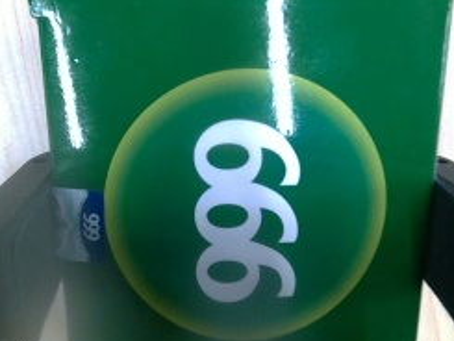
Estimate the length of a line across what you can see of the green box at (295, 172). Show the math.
Actual size ≈ 7.3 cm
Edges: (54, 172), (434, 172)
Size in pixels = 434 - 54 = 380 px
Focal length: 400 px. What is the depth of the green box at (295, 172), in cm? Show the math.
Depth = focal length × actual size / size in pixels = 400 × 7.3 / 380 = 7.7 cm
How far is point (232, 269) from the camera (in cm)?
7.9
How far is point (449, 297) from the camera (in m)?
0.075
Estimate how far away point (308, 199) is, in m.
0.076
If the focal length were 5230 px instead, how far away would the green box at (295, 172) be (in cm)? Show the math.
Depth = focal length × actual size / size in pixels = 5230 × 7.3 / 380 = 100.5 cm
